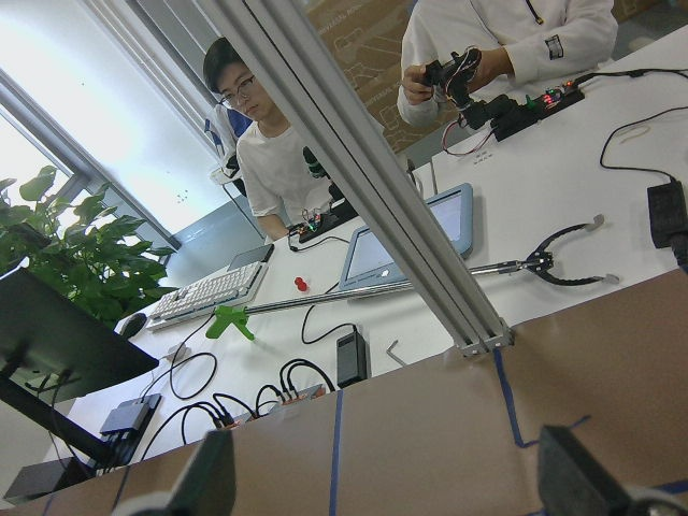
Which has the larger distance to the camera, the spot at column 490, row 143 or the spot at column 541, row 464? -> The spot at column 490, row 143
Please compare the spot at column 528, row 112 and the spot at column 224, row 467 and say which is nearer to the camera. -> The spot at column 224, row 467
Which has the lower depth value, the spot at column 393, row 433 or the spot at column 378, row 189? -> The spot at column 378, row 189
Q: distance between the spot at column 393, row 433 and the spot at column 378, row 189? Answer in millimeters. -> 352 mm
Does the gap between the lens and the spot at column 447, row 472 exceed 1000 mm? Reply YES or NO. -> NO
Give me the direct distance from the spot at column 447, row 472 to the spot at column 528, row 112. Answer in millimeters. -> 722 mm
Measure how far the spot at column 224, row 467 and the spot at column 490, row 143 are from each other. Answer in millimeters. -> 999 mm
